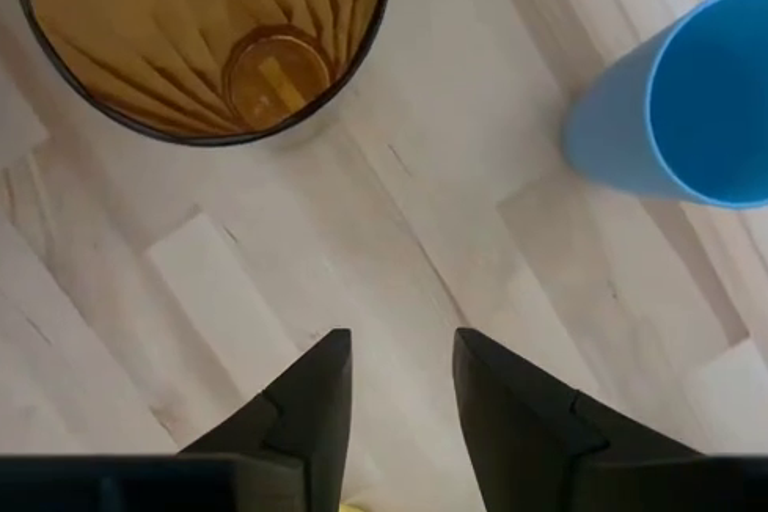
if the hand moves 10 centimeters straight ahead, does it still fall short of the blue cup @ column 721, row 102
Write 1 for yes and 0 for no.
1
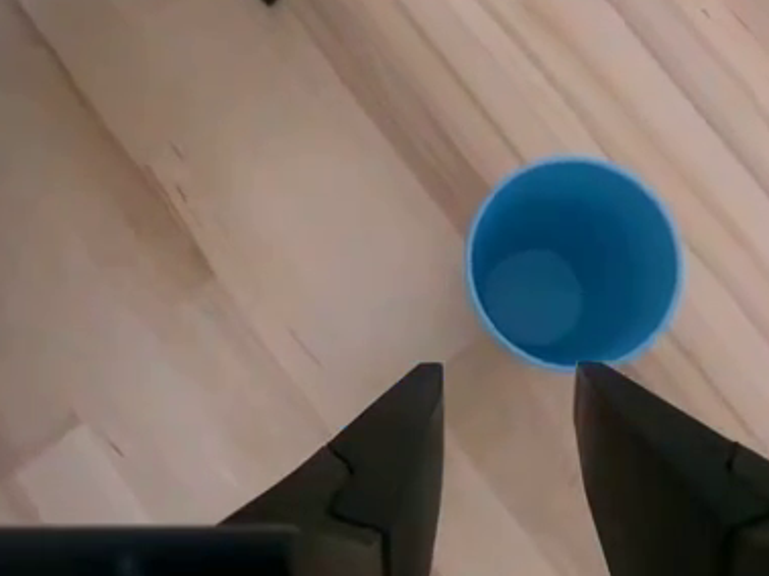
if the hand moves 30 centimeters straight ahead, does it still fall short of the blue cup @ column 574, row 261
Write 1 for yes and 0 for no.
0
